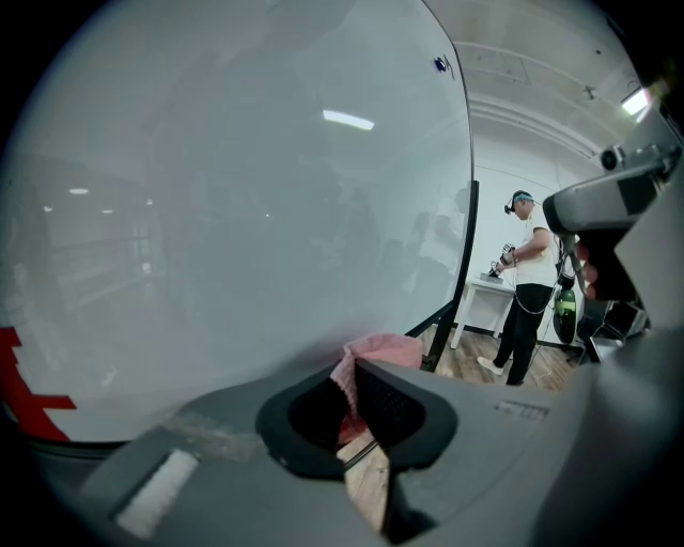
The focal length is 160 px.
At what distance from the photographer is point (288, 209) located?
71 millimetres

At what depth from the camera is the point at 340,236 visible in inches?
3.76

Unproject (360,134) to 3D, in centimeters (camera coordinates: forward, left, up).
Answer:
(8.3, -1.0, 9.2)

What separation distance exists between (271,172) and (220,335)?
0.260 feet

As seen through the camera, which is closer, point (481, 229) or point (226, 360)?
point (226, 360)

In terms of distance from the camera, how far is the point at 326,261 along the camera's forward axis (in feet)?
0.307

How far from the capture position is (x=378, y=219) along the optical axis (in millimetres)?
115

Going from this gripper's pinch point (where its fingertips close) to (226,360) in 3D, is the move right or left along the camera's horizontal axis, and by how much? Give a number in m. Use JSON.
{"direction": "left", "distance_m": 0.069}

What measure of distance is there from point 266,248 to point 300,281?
26 millimetres

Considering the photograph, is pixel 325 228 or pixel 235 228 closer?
pixel 235 228

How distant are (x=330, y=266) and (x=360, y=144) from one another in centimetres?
8.2

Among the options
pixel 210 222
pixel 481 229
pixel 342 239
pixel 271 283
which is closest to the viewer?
pixel 210 222

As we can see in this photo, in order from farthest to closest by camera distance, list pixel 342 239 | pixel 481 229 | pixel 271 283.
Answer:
1. pixel 481 229
2. pixel 342 239
3. pixel 271 283

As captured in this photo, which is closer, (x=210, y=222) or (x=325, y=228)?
(x=210, y=222)

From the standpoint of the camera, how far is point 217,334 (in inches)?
2.41

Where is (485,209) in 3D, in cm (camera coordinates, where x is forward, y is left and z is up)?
(144.9, -163.3, 78.1)

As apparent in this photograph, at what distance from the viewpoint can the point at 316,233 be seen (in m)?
0.085

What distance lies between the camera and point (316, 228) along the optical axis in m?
0.084

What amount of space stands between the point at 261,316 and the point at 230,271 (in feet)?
0.090

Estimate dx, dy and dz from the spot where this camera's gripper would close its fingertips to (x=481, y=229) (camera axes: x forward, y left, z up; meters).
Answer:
(1.405, -1.576, 0.610)

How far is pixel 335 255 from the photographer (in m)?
0.097

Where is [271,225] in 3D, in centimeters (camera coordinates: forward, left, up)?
(6.8, 3.4, 2.3)

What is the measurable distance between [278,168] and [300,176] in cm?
1.2

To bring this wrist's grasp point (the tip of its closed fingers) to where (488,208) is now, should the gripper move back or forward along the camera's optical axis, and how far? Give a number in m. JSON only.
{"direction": "forward", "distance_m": 1.321}

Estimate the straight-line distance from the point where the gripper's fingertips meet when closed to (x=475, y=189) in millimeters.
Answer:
467

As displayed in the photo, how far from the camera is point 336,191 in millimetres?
85
